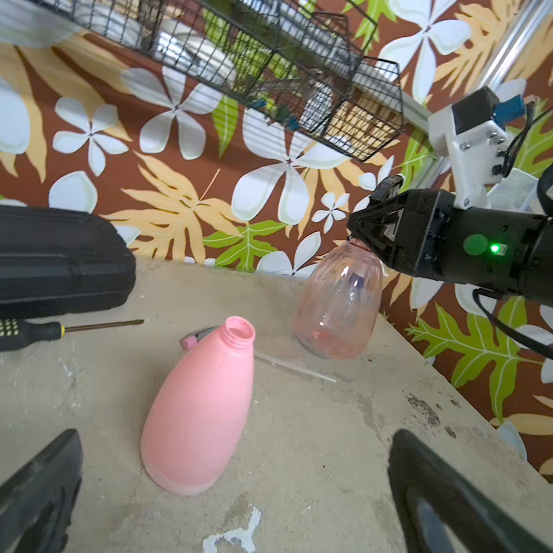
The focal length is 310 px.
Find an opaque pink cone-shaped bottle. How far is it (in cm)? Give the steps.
Location: (197, 417)
Edge pixels: (165, 489), (242, 318)
Size in the image = √((242 − 165)² + (489 − 318)²) = 188 px
True size ≈ 15.0 cm
Depth = focal length × true size / size in the image = 310 × 15.0 / 188 = 24.7 cm
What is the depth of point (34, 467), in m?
0.076
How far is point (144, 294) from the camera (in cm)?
45.6
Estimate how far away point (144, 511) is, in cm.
24.5
